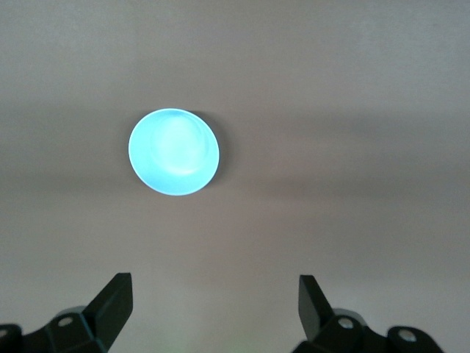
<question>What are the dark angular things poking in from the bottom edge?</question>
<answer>They are the two black fingers of a gripper.</answer>
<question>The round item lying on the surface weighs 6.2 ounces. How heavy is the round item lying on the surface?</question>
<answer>6.2 ounces</answer>
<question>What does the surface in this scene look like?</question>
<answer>It is a smooth, plain, greyish-beige surface with soft shadows across it.</answer>
<question>Where does the blue bowl at column 174, row 152 lie vertically with respect to the gripper's line of approach, according to the wrist camera in mm? Digits only. Positive means up.</question>
<answer>66</answer>
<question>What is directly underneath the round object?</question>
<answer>A plain greyish surface</answer>
